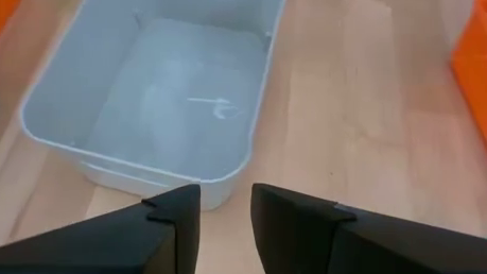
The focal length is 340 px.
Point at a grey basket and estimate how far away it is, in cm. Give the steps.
Location: (160, 87)
Opposite edges: (61, 40), (264, 87)
Apparent size = √((264 - 61)² + (87 - 40)²) = 208 px
Physical size ≈ 17.1 cm
Distance from the camera = focal length × physical size / apparent size = 340 × 17.1 / 208 = 28.0 cm
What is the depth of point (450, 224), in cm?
24.2
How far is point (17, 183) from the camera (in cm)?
27.1
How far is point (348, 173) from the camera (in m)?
0.264
